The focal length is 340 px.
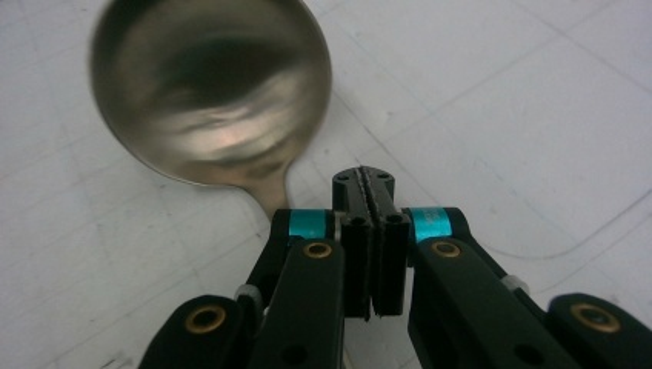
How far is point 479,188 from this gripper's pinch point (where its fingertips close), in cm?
4.5

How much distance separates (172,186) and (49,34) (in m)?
0.122

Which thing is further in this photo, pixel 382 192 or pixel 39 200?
pixel 39 200

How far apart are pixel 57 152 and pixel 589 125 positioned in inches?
8.19

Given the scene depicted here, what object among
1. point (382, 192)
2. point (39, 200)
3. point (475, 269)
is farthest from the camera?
point (39, 200)

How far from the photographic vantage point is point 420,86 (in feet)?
0.450

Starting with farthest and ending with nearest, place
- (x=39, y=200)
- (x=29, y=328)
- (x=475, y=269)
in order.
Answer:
(x=39, y=200), (x=29, y=328), (x=475, y=269)

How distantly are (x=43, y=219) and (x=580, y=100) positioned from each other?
0.207m

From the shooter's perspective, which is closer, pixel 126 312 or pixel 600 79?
pixel 126 312

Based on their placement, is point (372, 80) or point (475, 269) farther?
point (372, 80)

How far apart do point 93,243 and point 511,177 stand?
14.8 cm

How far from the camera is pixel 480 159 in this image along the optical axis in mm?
120

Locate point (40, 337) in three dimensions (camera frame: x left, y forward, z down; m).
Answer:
(0.088, 0.103, 0.048)

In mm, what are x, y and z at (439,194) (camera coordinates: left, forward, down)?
(-39, 115, 4)

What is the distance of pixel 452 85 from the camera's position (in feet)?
0.447

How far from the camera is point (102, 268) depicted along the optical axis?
0.367ft

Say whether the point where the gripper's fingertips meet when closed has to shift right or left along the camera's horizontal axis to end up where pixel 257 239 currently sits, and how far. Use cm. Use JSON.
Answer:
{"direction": "left", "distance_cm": 3.2}

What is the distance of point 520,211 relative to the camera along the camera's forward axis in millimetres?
111

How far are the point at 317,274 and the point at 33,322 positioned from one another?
4.16 inches

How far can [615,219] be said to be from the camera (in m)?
0.107

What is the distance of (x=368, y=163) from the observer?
12.3 centimetres

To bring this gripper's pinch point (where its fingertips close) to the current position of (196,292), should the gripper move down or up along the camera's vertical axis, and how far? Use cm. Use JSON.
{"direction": "down", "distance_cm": 2.8}

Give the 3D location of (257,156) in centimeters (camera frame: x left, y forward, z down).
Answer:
(2.2, 10.8, -0.9)

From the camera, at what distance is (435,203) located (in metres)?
0.114

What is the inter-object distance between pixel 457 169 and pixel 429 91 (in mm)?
37

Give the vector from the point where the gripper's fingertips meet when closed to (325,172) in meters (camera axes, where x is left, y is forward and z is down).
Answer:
(0.009, 0.007, -0.010)

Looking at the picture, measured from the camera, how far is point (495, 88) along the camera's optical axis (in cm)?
13.4
